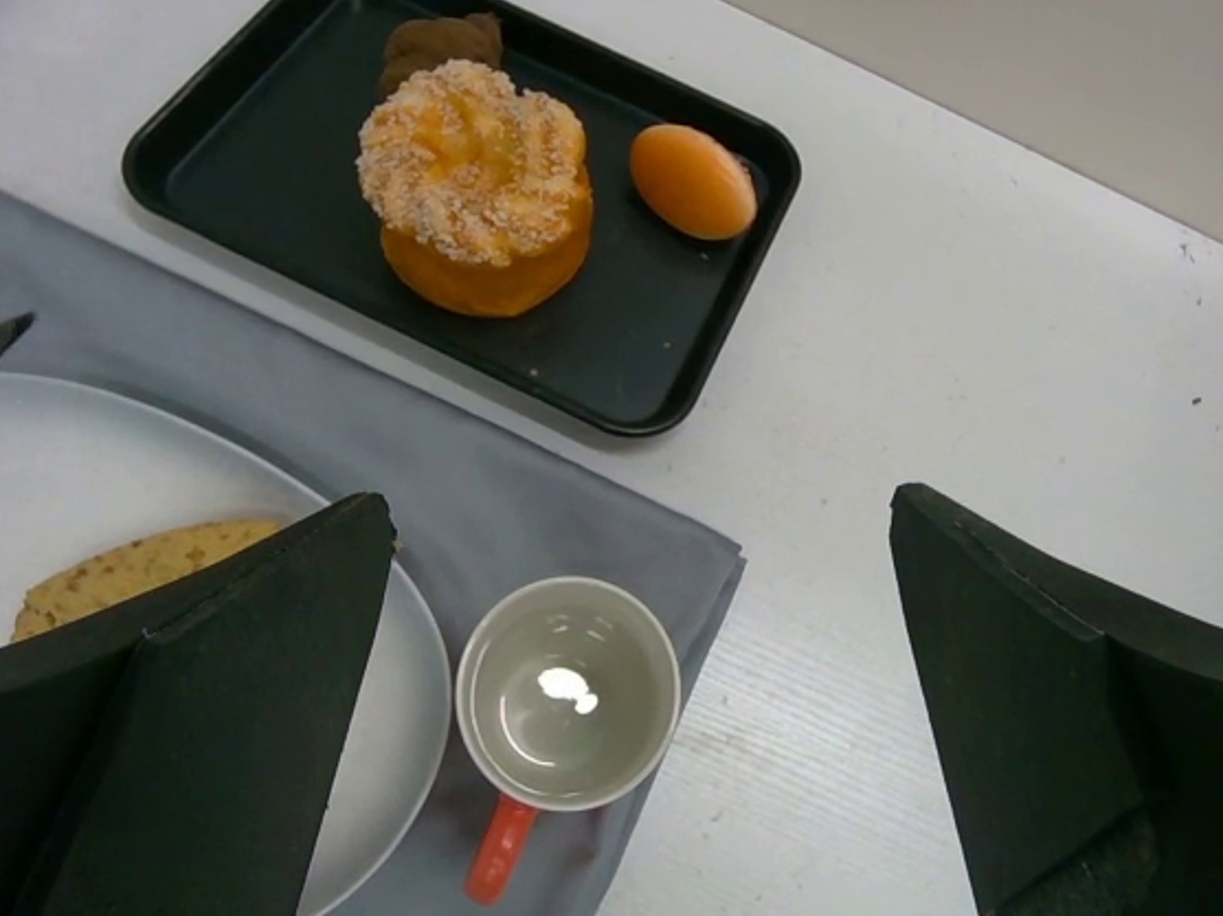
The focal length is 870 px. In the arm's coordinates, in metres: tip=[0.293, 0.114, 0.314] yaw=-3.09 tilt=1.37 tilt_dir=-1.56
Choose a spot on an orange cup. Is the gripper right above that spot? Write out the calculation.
Orange cup: pixel (567, 693)
Where the gripper would land: (558, 709)
Error right in the image: about 0.004 m
Error up in the image: about 0.007 m
Image right, in the arm's axes = (cos(yaw), sin(yaw)) = (cos(-3.09), sin(-3.09)) = (-0.999, -0.052)
Image up, in the arm's axes = (-sin(yaw), cos(yaw)) = (0.052, -0.999)
Move = error right * image right + error up * image up = 0.004 * (-0.999, -0.052) + 0.007 * (0.052, -0.999) = (-0.004, -0.007) m
Goal = tip + move = (0.293, 0.114) + (-0.004, -0.007) = (0.289, 0.107) m
Length of the move = sqrt((-0.004)^2 + (-0.007)^2) = 0.008 m
Lined up (within 0.02 m)? 0.008 < 0.02, so yes
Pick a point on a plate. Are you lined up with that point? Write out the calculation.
Plate: pixel (93, 444)
Where the gripper would land: (558, 709)
Error right in the image: about -0.219 m
Error up in the image: about 0.118 m
Image right, in the arm's axes = (cos(yaw), sin(yaw)) = (cos(-3.09), sin(-3.09)) = (-0.999, -0.052)
Image up, in the arm's axes = (-sin(yaw), cos(yaw)) = (0.052, -0.999)
Move = error right * image right + error up * image up = -0.219 * (-0.999, -0.052) + 0.118 * (0.052, -0.999) = (0.225, -0.106) m
Goal = tip + move = (0.293, 0.114) + (0.225, -0.106) = (0.518, 0.008) m
Length of the move = sqrt(0.225^2 + (-0.106)^2) = 0.249 m
Lined up (within 0.02 m)? 0.249 >= 0.02, so no
